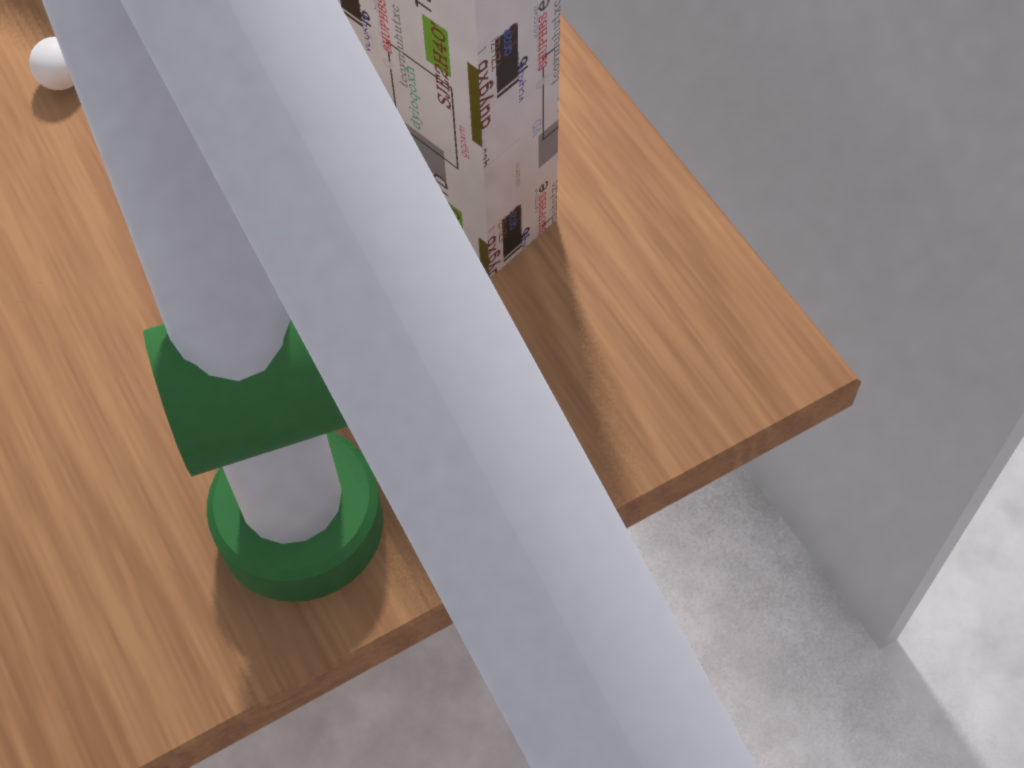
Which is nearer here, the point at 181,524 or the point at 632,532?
the point at 181,524

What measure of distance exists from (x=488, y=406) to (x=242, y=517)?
1.248 feet

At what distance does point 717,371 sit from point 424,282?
0.449m

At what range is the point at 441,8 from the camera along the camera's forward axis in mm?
640

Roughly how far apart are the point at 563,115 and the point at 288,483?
1.092 feet

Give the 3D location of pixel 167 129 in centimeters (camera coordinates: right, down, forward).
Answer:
(-11.8, -8.7, 48.7)

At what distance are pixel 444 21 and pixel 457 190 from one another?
124 millimetres

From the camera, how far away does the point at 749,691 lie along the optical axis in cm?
133.2

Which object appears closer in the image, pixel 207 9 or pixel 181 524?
pixel 207 9

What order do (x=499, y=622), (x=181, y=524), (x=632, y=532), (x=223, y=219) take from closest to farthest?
(x=499, y=622) → (x=223, y=219) → (x=181, y=524) → (x=632, y=532)

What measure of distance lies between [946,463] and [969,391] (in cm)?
9.3

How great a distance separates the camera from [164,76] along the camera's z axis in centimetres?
35.7

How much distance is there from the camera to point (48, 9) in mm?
467

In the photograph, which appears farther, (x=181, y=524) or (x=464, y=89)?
(x=181, y=524)

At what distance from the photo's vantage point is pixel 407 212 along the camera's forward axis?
0.342 metres

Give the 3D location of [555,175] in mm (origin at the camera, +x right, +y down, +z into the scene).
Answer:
(24, -114, 782)

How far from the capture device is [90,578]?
713mm

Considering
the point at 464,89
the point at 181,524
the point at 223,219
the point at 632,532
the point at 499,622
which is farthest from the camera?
the point at 632,532

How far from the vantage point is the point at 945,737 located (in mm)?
1307

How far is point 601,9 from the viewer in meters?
1.257

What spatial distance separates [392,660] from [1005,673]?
0.576m

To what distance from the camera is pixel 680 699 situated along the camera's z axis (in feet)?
1.097

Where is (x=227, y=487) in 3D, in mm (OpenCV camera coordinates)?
(-139, 51, 698)
